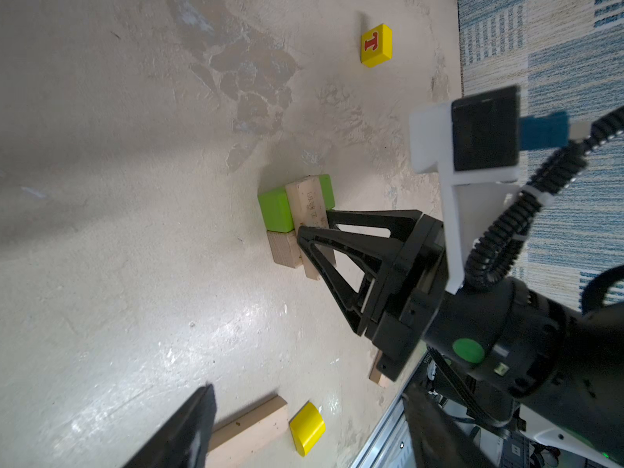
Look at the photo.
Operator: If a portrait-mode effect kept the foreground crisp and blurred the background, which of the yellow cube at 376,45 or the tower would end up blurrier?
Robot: the yellow cube
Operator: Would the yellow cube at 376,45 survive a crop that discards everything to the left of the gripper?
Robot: yes
